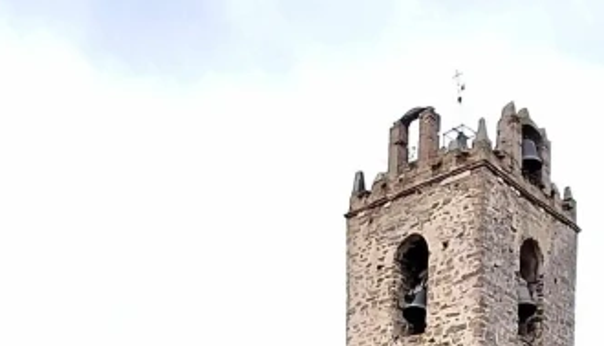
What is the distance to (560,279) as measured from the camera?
23.6 metres

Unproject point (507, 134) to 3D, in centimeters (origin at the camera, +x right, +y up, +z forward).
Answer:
(422, 78, 2323)

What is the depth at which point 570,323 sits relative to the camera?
77.5 feet

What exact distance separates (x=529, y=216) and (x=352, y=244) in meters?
3.82

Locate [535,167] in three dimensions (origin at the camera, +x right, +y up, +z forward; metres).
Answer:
(4.98, 0.11, 24.14)

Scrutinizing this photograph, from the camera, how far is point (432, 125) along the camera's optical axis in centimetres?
2364

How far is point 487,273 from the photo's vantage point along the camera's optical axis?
21298 mm

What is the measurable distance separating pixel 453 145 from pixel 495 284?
3.20 meters

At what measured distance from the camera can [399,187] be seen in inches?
926

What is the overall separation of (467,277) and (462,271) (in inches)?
7.4

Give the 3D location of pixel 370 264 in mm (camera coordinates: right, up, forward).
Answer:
(1429, -1902, 23659)

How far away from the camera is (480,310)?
2094 centimetres

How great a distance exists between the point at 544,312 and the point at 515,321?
1.19m

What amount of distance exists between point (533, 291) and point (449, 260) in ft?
7.69

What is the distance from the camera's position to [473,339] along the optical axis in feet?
68.4

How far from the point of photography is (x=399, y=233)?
23.2 meters

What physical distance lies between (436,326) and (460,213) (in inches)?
87.1

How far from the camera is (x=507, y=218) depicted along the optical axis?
877 inches
